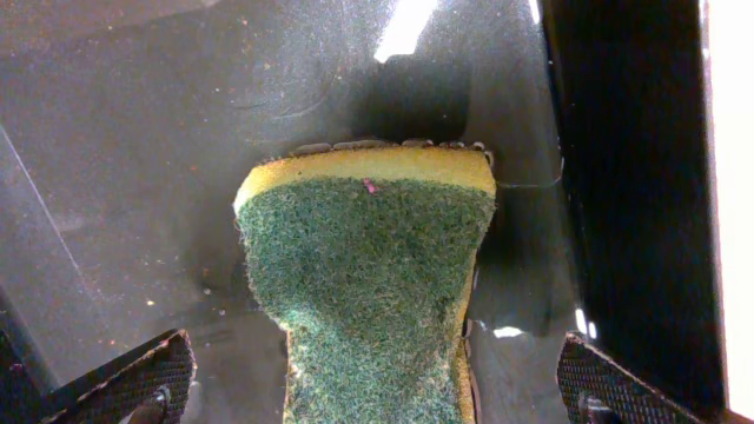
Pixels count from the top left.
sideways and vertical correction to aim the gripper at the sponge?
left by 0.2 cm; up by 3.5 cm
